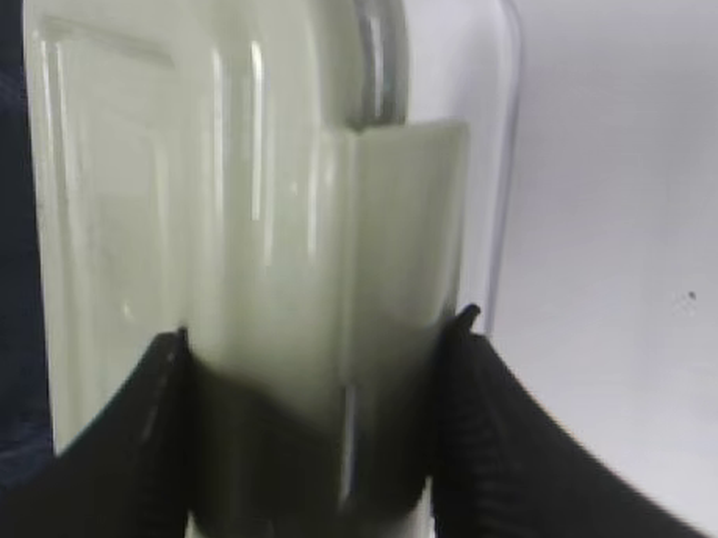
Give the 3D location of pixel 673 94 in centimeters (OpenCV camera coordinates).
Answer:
(11.2, -6.3, 27.8)

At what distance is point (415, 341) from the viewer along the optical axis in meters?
0.102

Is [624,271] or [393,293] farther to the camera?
[624,271]

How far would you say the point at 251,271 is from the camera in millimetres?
95

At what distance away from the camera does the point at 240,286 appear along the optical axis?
0.096 metres

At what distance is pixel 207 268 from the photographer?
0.099 meters

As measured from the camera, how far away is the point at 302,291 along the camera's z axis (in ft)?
0.305

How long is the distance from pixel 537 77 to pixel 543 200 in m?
0.054

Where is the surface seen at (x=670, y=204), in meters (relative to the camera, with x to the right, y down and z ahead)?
(0.107, -0.023, 0.270)

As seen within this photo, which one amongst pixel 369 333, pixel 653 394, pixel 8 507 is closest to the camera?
pixel 8 507

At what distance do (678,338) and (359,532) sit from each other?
18.7cm

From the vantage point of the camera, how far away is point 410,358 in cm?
10.2

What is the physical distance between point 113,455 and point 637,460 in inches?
8.45

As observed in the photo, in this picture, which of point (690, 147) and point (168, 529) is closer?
point (168, 529)

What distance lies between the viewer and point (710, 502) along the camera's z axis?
0.801 ft

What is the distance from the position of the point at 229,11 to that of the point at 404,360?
49mm

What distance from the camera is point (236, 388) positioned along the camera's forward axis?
100mm

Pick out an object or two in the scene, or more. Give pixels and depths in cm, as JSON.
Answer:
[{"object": "lunch box", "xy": [210, 179], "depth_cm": 9.5}]
